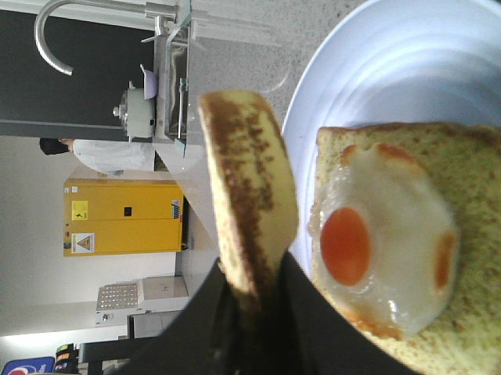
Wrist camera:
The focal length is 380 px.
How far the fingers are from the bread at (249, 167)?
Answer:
Around 4.2 centimeters.
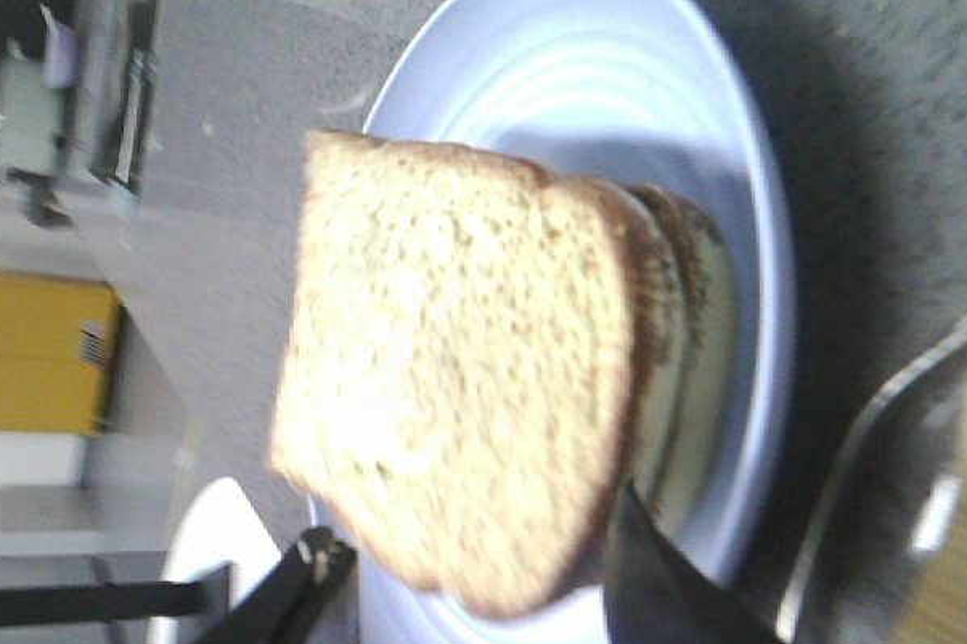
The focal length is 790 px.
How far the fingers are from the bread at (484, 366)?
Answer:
Around 6.7 centimeters.
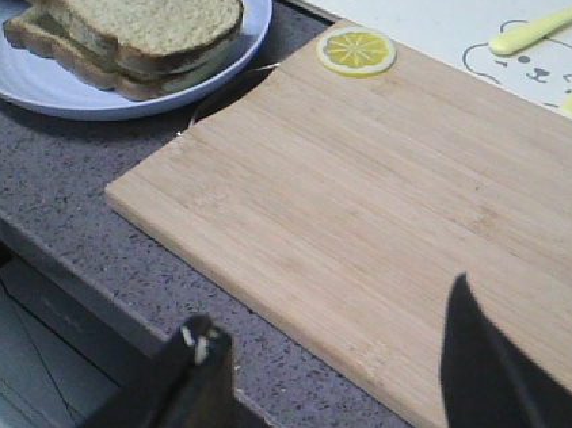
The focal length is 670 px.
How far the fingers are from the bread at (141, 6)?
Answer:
Around 38.7 centimeters.
